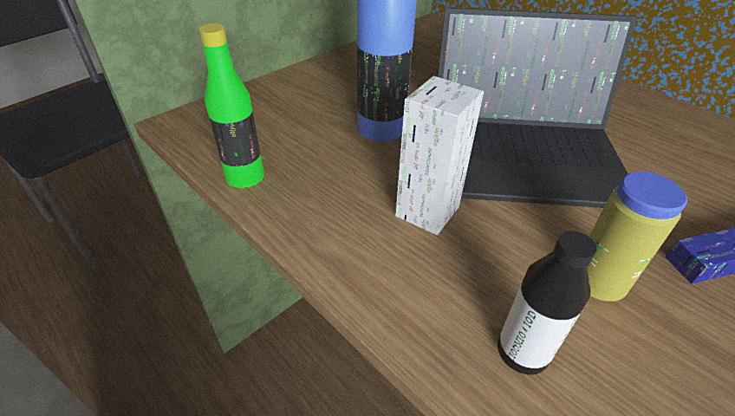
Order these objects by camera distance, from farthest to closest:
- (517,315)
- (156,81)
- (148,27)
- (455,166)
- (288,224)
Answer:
(156,81) > (148,27) > (288,224) > (455,166) > (517,315)

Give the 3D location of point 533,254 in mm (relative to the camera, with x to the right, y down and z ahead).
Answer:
(220, 62, 582)

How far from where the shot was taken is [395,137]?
77.1cm

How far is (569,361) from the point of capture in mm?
472

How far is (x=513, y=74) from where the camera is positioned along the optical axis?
0.753 m

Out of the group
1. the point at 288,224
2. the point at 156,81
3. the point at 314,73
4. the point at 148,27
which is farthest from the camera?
the point at 314,73

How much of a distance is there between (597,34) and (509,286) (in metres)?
0.463

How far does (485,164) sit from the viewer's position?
0.705m

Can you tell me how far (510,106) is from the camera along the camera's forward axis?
77.8 centimetres

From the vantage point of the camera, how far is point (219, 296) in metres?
1.209

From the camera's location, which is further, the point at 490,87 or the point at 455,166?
the point at 490,87

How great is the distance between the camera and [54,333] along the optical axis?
55.23 inches

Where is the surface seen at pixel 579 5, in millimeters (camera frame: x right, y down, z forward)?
(455, -435, 942)

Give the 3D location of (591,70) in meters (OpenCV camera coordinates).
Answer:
(0.379, -0.232, 0.741)

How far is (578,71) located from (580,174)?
189 mm

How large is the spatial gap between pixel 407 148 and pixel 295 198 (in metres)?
0.203

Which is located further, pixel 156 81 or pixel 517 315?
pixel 156 81

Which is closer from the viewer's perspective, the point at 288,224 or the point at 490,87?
the point at 288,224

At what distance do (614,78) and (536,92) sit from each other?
0.413ft

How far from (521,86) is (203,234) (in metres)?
0.773

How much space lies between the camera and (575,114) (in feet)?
2.546

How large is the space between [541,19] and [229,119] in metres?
0.518

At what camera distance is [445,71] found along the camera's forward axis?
2.495 feet
